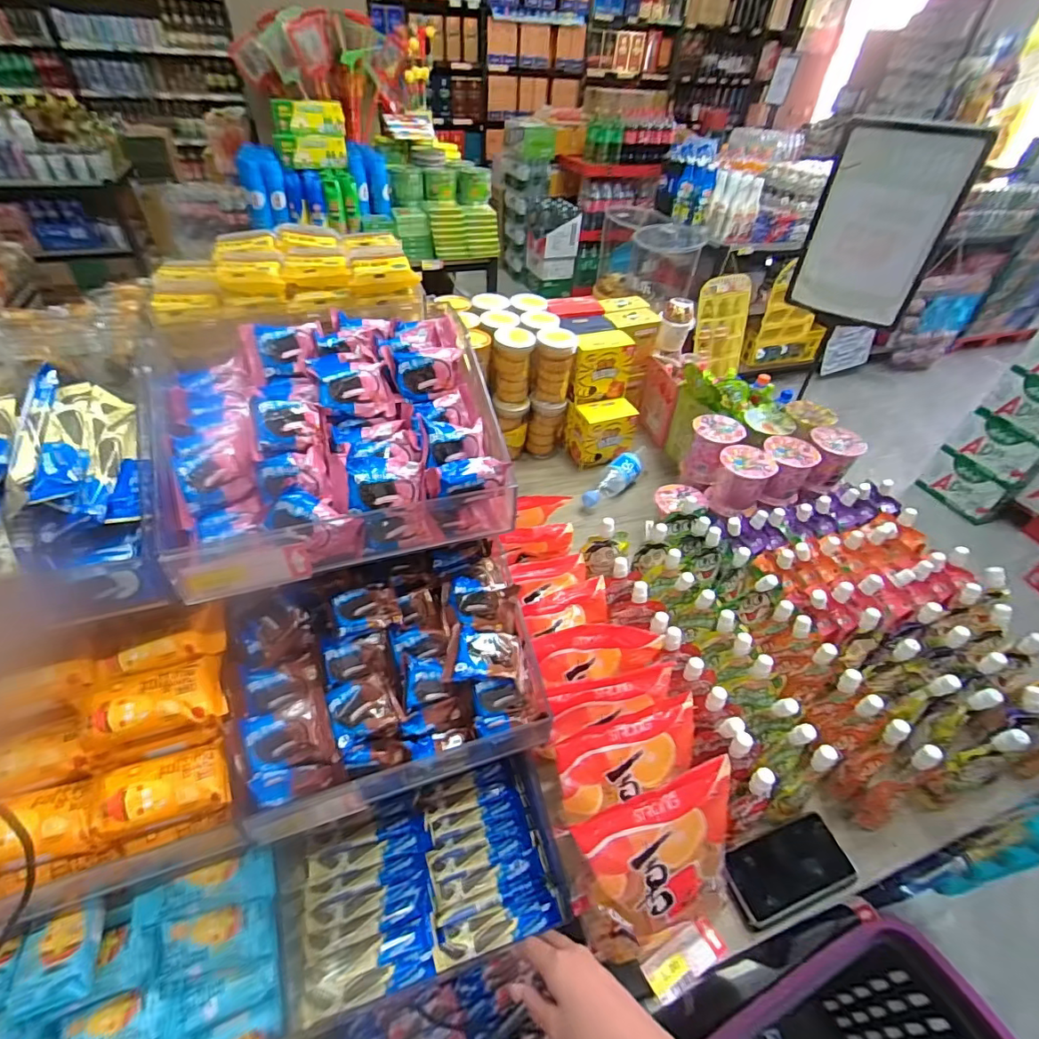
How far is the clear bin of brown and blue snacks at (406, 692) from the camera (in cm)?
51.7
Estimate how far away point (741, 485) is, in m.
0.886
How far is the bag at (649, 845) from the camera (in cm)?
53.2
